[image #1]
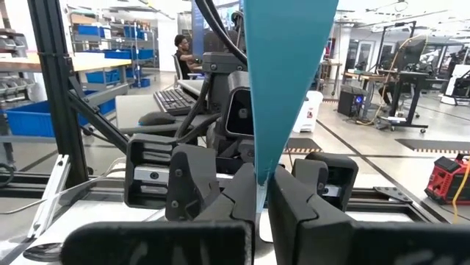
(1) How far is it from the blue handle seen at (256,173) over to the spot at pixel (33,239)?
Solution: 50cm
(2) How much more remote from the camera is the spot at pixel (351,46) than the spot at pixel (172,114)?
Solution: 394cm
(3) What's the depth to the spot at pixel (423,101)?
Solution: 515cm
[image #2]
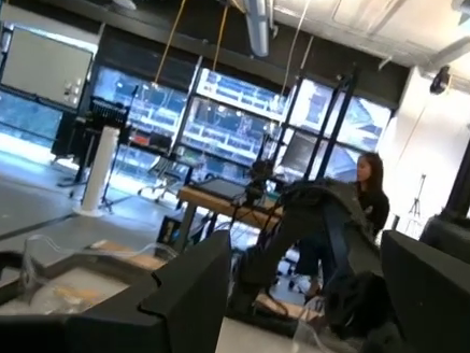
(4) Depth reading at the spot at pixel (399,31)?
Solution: 381cm
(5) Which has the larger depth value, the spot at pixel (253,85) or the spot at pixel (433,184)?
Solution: the spot at pixel (253,85)
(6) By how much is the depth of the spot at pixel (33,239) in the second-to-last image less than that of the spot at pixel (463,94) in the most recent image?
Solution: 358cm
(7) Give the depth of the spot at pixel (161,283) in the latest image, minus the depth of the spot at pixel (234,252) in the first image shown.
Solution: 4cm
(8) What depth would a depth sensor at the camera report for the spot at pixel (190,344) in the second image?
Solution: 7cm
